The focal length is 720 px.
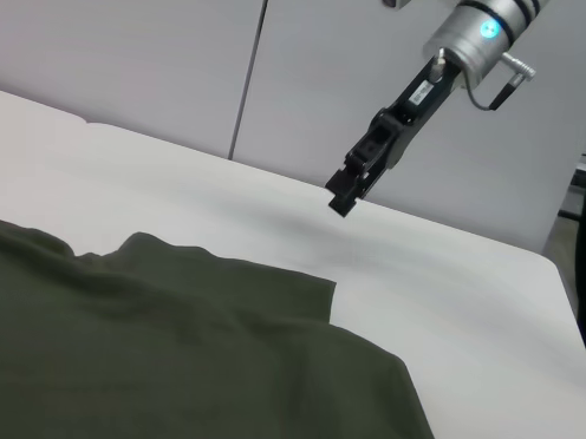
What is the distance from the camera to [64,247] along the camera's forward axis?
539 millimetres

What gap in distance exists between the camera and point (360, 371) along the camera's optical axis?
1.574 ft

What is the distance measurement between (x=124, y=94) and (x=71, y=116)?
0.07 metres

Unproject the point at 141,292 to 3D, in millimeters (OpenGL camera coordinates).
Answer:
(-107, -51, -505)

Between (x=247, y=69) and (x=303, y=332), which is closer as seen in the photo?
(x=303, y=332)

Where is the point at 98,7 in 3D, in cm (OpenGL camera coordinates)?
(-23.5, 25.7, -86.0)

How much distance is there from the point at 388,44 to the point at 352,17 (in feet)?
0.17

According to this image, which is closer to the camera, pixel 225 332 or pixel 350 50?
pixel 225 332

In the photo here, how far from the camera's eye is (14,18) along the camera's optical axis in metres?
0.88

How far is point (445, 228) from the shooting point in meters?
0.84

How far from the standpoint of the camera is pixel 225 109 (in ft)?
2.87

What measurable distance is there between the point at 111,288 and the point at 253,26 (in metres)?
0.44

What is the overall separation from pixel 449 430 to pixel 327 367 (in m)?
0.09

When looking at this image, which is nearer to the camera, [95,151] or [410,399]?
[410,399]

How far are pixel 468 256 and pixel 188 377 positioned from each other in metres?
0.42

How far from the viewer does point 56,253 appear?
0.53 meters

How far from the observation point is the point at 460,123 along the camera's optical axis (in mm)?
828

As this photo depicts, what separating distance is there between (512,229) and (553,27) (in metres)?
0.23

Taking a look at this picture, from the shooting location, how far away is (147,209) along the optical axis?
0.68 metres

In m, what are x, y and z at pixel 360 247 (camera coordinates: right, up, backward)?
(0.068, -0.028, -0.723)

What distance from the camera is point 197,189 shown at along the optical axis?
0.76 meters
